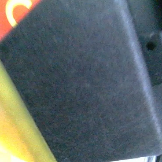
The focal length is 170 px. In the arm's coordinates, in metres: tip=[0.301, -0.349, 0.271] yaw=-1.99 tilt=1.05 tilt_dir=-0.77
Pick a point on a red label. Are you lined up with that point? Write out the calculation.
Red label: pixel (7, 8)
Where the gripper would land if lowered vertically: (95, 152)
Error right in the image ≈ -0.057 m
Error up in the image ≈ 0.048 m
Image right, in the arm's axes = (cos(yaw), sin(yaw)) = (cos(-1.99), sin(-1.99)) = (-0.407, -0.913)
Image up, in the arm's axes = (-sin(yaw), cos(yaw)) = (0.913, -0.407)
Move = error right × image right + error up × image up = -0.057 × (-0.407, -0.913) + 0.048 × (0.913, -0.407) = (0.067, 0.033) m
Goal = tip + move = (0.301, -0.349) + (0.067, 0.033) = (0.368, -0.316) m
Distance to move = √(0.067² + 0.033²) = 0.075 m
Lined up (within 0.02 m)? 0.075 ≥ 0.02, so no
